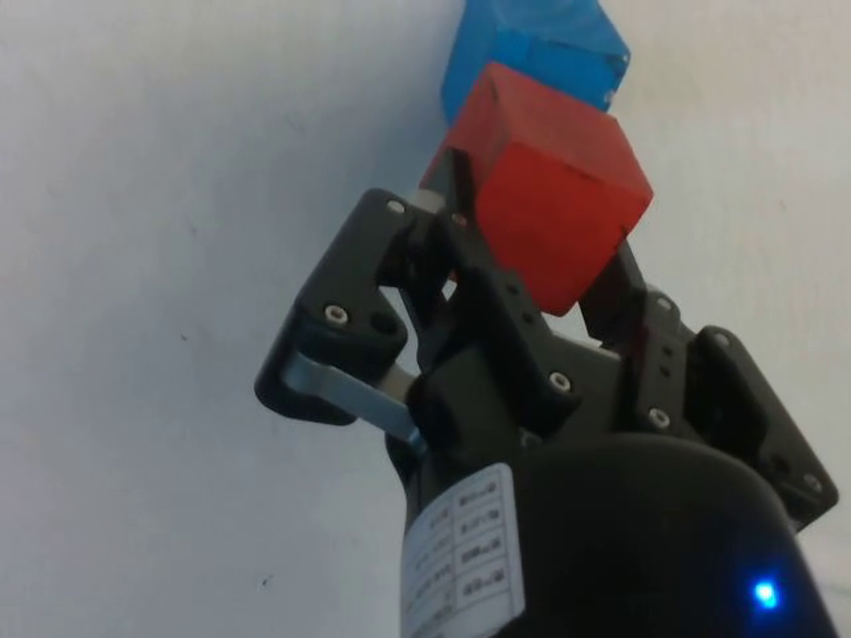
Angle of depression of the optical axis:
47 deg
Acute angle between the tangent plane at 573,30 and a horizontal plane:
87 deg
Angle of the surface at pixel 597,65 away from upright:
88 deg
